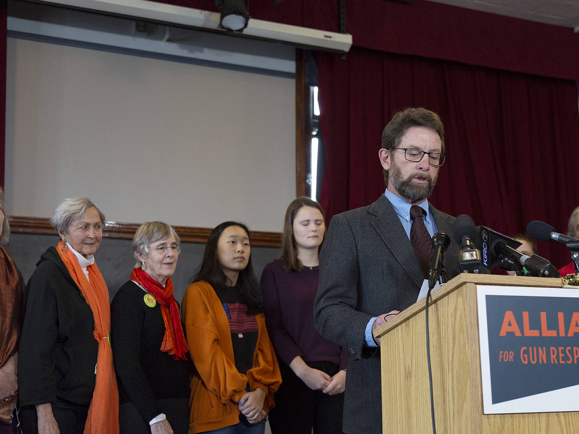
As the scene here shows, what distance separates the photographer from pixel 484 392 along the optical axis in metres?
1.08

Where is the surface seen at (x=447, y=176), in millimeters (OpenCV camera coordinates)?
(1164, -298, 4281)

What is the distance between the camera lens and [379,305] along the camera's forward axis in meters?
1.72

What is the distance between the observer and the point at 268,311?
3.06 m

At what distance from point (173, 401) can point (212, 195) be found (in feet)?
5.43

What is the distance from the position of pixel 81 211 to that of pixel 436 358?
80.8 inches

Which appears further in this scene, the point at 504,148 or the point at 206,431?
the point at 504,148

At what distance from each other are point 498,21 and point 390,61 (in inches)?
38.2

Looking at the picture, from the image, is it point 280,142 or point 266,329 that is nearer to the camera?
point 266,329

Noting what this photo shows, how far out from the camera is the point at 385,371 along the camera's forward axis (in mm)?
1424

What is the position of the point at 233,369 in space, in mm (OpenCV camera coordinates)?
(-263, 710, 2705)

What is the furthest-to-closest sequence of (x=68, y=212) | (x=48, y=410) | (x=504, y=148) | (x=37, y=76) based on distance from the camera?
(x=504, y=148) > (x=37, y=76) > (x=68, y=212) > (x=48, y=410)

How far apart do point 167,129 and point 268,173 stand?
75 centimetres

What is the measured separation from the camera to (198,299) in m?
2.85

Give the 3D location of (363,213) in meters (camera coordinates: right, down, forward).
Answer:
(0.24, -0.01, 1.87)

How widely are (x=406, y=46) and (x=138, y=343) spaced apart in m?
2.86

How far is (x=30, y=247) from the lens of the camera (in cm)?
340

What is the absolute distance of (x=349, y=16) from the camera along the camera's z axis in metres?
4.09

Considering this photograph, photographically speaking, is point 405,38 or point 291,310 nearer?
point 291,310

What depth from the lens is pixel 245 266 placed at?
3095 millimetres

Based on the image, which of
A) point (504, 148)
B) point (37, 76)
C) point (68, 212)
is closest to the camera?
point (68, 212)

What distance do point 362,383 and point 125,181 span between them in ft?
8.26

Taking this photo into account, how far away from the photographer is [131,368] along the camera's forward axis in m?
2.50
